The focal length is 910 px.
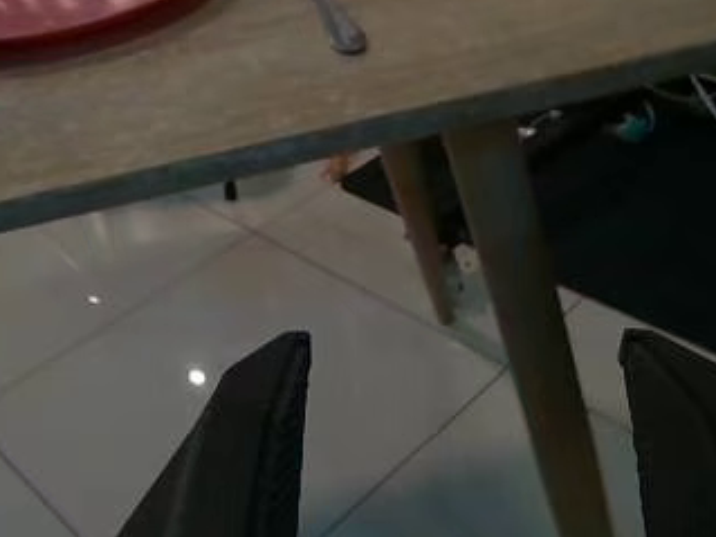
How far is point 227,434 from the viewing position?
85 mm

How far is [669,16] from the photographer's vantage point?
0.442 metres

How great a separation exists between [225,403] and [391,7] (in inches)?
17.64

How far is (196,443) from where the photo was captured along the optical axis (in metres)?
0.085

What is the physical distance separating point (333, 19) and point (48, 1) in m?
0.220

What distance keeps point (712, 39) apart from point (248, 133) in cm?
21.8

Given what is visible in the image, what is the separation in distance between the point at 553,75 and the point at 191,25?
22.6cm

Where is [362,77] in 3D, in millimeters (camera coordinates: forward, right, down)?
(438, 2, -91)

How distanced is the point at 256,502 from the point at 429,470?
1.089m

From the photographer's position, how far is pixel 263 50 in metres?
0.483

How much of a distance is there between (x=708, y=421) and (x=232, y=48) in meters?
0.439

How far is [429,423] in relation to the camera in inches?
47.07

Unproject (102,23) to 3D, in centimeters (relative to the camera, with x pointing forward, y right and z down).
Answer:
(51.1, -14.3, -13.7)

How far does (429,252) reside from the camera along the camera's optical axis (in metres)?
1.184

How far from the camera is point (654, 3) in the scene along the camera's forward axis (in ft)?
1.511

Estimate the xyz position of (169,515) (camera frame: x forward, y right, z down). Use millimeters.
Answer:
(76, -15, 20)

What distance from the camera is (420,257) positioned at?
3.911ft

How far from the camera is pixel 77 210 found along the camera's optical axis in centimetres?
39.8
